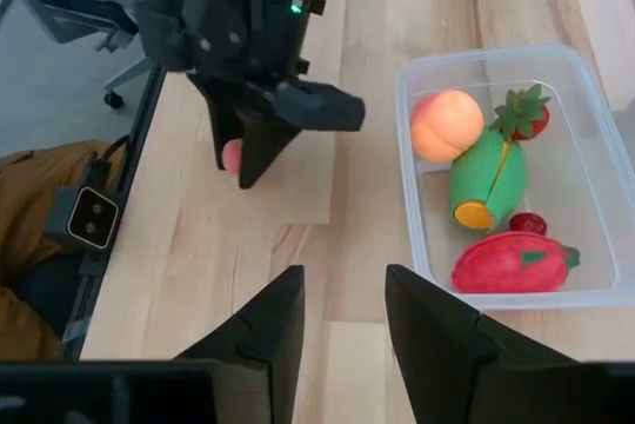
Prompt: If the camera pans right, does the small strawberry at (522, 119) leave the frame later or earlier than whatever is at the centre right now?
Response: Later

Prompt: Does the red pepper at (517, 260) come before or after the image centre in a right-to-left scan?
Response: Before

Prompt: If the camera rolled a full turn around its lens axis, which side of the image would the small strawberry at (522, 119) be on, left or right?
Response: Right

